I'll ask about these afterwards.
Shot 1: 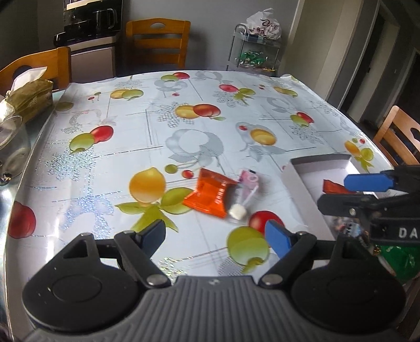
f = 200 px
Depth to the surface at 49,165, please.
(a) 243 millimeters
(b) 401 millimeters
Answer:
(a)
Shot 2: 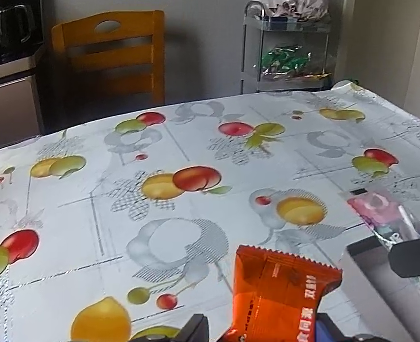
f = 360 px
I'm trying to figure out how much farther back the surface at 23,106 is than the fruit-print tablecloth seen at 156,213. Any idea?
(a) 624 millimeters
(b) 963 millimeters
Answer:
(a)
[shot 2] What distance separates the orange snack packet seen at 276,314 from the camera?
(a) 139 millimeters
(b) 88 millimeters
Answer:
(a)
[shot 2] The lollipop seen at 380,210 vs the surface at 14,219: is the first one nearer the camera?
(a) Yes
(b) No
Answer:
(a)
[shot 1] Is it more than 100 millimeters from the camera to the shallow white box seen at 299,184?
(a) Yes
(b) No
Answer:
(a)
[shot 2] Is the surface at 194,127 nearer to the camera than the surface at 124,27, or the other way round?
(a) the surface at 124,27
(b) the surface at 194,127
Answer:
(b)
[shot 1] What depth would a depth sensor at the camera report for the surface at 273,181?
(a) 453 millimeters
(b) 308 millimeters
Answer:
(b)
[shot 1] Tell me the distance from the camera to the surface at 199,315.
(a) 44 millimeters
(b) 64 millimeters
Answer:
(a)
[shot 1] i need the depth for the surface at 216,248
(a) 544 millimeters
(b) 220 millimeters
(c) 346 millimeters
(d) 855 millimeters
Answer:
(b)
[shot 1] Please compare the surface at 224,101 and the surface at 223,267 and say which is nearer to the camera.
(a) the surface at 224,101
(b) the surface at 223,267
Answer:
(b)
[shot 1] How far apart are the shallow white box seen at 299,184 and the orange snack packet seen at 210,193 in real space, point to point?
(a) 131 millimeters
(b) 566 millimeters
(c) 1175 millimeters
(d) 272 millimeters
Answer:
(a)
